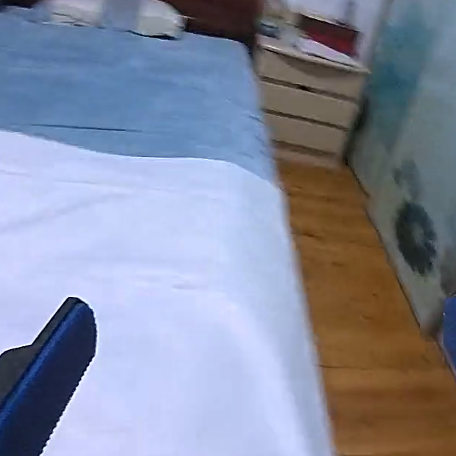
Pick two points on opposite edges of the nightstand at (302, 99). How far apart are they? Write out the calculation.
True span: about 49.3 cm
Edges: (287, 158), (313, 56)
Span in the image = sqrt((313 - 287)^2 + (158 - 56)^2) = 105 px
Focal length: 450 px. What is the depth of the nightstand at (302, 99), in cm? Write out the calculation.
Distance = focal length * true span / span in the image = 450 * 49.3 / 105 = 211.3 cm
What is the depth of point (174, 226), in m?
0.57
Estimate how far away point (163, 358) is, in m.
0.37
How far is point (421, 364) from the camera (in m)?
1.18
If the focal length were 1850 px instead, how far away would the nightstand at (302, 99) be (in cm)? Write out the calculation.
Distance = focal length * true span / span in the image = 1850 * 49.3 / 105 = 868.6 cm
